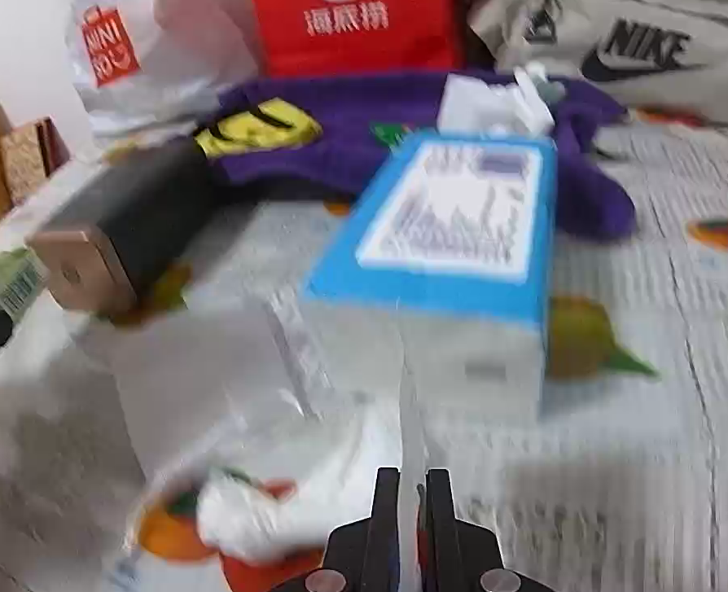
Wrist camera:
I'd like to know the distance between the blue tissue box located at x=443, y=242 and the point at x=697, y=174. Roughly 29.3 centimeters.
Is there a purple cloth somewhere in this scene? Yes, behind the box.
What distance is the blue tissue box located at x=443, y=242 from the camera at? Roughly 19.2 centimeters.
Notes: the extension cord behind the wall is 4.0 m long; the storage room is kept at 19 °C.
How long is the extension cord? 4.0 m
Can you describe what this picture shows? A gripper holds something thin and white over a cluttered, patterned tablecloth with a blue and white tissue box, a dark box, a purple cloth, crumpled white material and several shopping bags.
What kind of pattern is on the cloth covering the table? Lines of print with colorful fruit-like shapes
